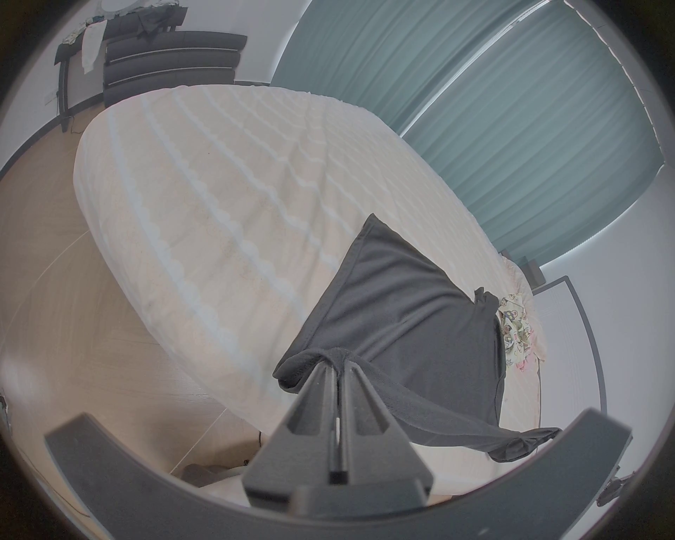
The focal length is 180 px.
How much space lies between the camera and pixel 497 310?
21.43 inches

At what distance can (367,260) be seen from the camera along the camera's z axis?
0.891 feet

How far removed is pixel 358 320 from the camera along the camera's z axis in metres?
0.214

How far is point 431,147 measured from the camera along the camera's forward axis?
1.216m

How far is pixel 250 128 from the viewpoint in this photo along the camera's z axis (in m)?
0.285

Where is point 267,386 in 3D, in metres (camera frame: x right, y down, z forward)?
(-0.062, 0.104, 0.142)

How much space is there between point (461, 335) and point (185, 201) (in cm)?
52.1

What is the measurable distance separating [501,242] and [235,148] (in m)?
2.052

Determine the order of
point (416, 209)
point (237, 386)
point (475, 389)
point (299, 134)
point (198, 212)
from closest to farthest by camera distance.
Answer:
point (237, 386) < point (198, 212) < point (475, 389) < point (299, 134) < point (416, 209)

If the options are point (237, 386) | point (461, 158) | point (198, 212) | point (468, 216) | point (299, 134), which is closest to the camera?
point (237, 386)

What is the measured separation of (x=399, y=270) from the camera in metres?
0.303

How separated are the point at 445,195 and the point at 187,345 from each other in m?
1.120

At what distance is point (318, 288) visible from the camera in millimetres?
212

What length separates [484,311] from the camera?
1.437 feet

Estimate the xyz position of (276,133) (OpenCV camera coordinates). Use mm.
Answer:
(-125, -288, 318)

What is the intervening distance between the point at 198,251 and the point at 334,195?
0.771ft

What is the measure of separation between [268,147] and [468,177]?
162.1 cm

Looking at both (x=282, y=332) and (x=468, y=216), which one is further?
(x=468, y=216)

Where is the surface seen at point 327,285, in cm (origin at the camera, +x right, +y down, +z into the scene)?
(-1.1, 1.9, 22.0)

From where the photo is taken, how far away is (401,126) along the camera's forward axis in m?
1.221

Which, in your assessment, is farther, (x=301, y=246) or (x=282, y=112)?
(x=282, y=112)

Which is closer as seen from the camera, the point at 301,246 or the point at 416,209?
the point at 301,246

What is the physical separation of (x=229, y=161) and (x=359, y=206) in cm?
23.6
